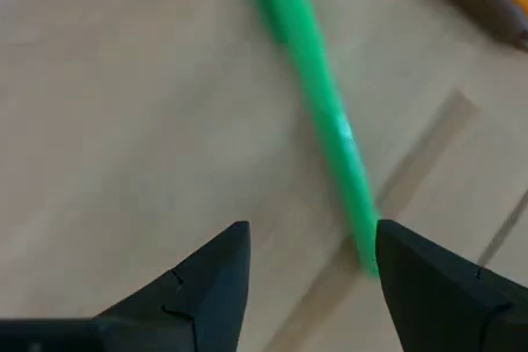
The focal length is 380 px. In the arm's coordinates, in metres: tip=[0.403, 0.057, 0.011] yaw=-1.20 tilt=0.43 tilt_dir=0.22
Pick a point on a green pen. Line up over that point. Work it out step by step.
Green pen: pixel (316, 120)
Spot straight below the gripper: (315, 238)
Error right in the picture ≈ 0.000 m
Error up in the picture ≈ 0.040 m
Picture right, in the arm's axes = (cos(yaw), sin(yaw)) = (cos(-1.20), sin(-1.20)) = (0.362, -0.932)
Picture up, in the arm's axes = (-sin(yaw), cos(yaw)) = (0.932, 0.362)
Move = error right * picture right + error up * picture up = 0.000 * (0.362, -0.932) + 0.040 * (0.932, 0.362) = (0.037, 0.014) m
Target = tip + move = (0.403, 0.057) + (0.037, 0.014) = (0.440, 0.071) m
Distance to move = sqrt(0.037^2 + 0.014^2) = 0.040 m
Lined up to begin with (within 0.02 m)? 0.040 >= 0.02, so no
